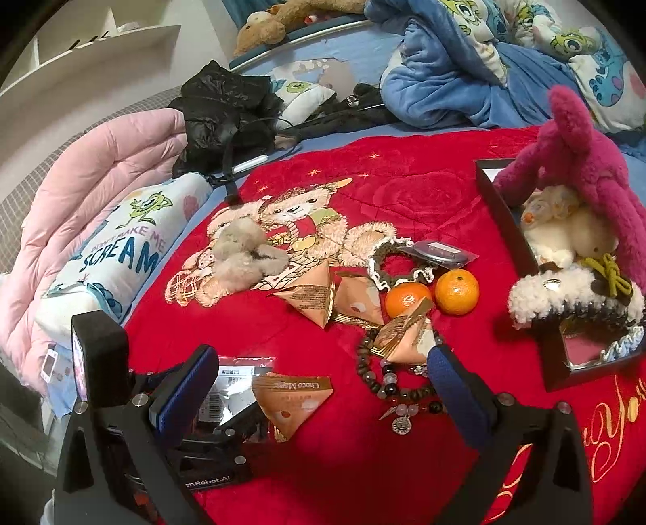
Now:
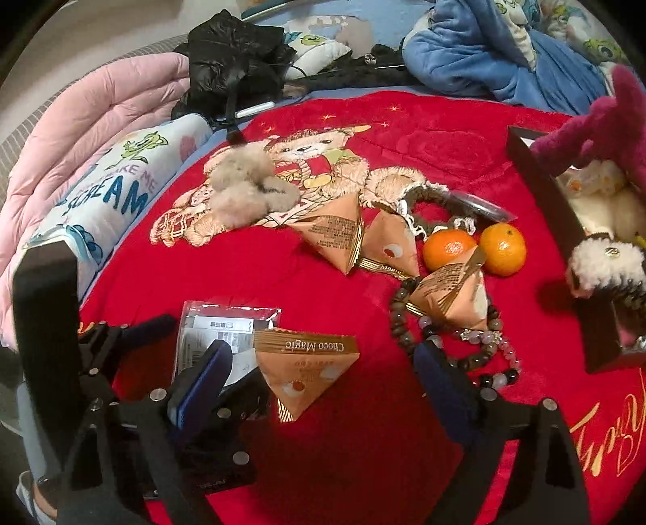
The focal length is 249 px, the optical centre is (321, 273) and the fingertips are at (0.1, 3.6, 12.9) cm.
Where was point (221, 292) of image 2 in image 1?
[228, 346]
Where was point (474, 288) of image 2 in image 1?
[418, 334]
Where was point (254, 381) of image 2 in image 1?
[254, 412]
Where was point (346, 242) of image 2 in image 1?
[321, 304]
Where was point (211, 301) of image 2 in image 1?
[221, 353]
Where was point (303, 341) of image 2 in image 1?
[286, 382]
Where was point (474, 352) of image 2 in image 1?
[424, 384]
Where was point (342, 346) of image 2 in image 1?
[317, 384]
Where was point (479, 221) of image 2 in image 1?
[438, 268]
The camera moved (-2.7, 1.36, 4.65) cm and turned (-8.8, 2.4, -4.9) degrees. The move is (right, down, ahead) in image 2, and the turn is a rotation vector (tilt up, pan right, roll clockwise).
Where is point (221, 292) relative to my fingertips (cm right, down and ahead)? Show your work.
Same point in image 1: (228, 346)
Lens distortion: small
With the camera's turn undone = (228, 346) rotated by (8.8, -2.4, 4.9) degrees = (215, 298)
Disparity in x = 215 − 221 = -6 px, too small to triangulate
Estimated depth ≈ 18.8 cm
Right of the camera ≈ -8.0 cm
Down from the camera ≈ 1.5 cm
From the fingertips = (right, down, depth) − fingertips = (-8.0, 1.5, 18.8) − (0.1, 3.6, 12.9) = (-8.1, -2.1, 5.9) cm
Between the fingers? no
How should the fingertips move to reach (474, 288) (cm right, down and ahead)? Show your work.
Same point in image 1: (418, 334)
Lens distortion: too large to triangulate
Estimated depth ≈ 11.5 cm
Right of the camera ≈ 8.1 cm
Down from the camera ≈ 0.8 cm
From the fingertips = (right, down, depth) − fingertips = (8.1, 0.8, 11.5) − (0.1, 3.6, 12.9) = (8.0, -2.8, -1.4) cm
Between the fingers? no
